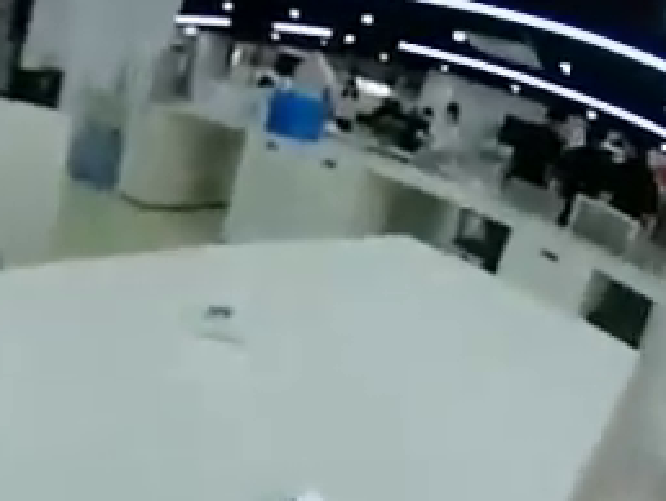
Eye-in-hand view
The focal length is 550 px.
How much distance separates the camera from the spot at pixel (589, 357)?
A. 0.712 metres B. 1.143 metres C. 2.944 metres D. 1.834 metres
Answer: A
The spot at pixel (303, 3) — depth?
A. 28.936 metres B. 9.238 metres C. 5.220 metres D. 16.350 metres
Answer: C
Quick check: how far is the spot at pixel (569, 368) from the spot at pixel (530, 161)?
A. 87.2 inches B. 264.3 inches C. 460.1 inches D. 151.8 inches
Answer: D
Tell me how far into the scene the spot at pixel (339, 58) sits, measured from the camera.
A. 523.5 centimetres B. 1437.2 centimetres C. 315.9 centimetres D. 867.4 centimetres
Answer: A
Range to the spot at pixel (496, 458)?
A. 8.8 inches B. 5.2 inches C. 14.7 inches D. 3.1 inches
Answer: C
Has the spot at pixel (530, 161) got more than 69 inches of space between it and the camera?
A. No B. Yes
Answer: B
